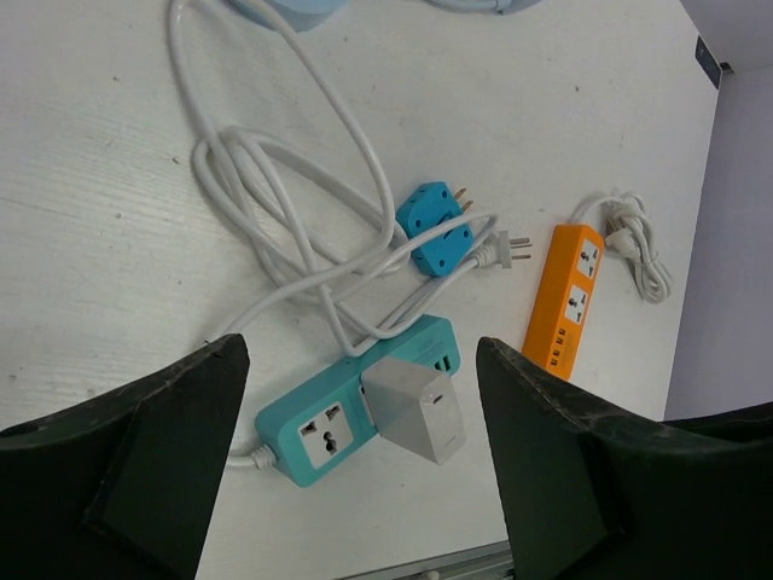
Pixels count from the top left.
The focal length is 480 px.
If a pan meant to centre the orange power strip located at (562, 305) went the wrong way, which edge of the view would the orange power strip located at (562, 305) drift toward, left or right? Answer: right
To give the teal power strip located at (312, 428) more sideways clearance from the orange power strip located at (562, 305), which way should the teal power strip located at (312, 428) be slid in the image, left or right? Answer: left
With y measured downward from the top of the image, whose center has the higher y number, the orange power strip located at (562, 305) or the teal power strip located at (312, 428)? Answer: the teal power strip
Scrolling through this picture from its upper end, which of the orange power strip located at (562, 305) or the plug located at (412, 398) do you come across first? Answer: the orange power strip
